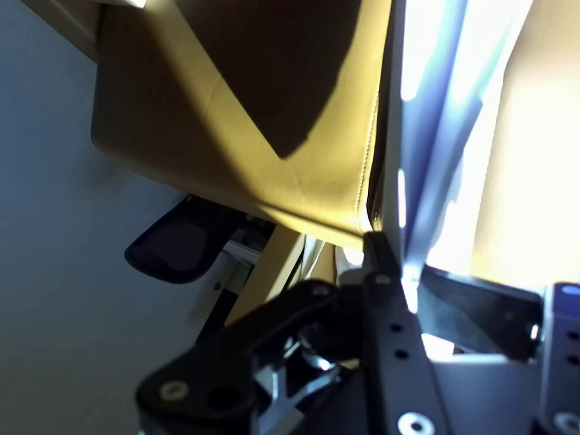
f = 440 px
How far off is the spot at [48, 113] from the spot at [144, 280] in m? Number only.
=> 0.97
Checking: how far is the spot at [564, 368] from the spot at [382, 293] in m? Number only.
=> 0.05
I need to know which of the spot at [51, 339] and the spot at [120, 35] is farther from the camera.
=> spot at [51, 339]
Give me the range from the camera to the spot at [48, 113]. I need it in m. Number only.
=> 2.00
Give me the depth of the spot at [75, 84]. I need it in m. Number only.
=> 2.06
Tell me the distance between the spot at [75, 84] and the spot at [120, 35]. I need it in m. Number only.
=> 1.55
